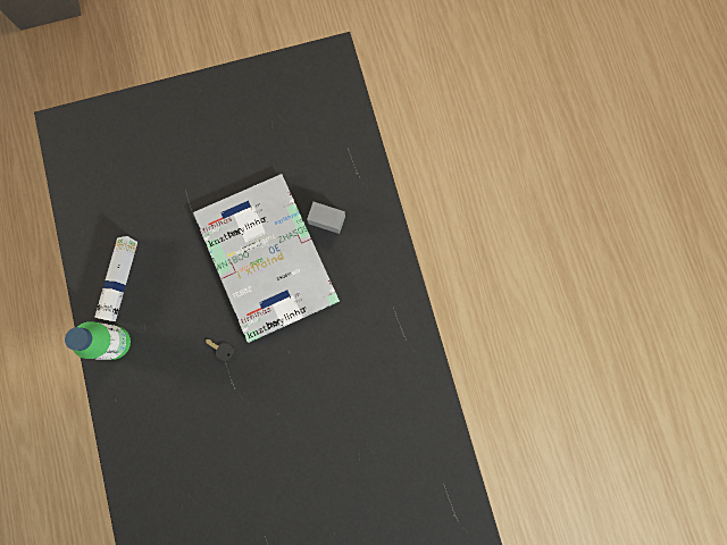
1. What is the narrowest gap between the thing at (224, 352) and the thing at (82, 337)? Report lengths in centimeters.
11.4 centimeters.
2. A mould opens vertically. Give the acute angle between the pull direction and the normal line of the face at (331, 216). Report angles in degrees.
0 degrees.
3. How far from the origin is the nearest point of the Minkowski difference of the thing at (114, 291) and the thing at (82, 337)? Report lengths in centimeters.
0.6 centimeters.
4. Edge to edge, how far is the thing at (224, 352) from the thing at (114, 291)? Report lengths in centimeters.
14.1 centimeters.
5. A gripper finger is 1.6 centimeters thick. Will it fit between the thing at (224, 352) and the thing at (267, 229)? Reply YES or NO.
YES.
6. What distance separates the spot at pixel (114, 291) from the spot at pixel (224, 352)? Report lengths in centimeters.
18.3 centimeters.
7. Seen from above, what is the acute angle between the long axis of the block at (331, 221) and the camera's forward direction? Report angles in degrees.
69 degrees.
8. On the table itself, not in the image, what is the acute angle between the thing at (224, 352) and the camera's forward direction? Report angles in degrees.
55 degrees.
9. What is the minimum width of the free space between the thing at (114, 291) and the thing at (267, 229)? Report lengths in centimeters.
9.7 centimeters.
